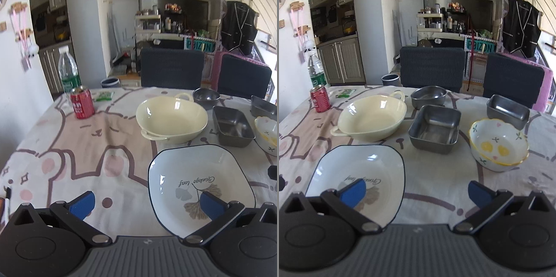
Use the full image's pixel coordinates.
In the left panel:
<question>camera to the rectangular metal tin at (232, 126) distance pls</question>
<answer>43.1 centimeters</answer>
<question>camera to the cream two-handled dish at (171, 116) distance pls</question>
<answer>45.1 centimeters</answer>
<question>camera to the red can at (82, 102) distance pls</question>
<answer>45.8 centimeters</answer>
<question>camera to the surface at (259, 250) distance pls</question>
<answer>3.7 centimeters</answer>
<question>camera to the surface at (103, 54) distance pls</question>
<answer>190.7 centimeters</answer>
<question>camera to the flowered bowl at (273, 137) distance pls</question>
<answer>37.5 centimeters</answer>
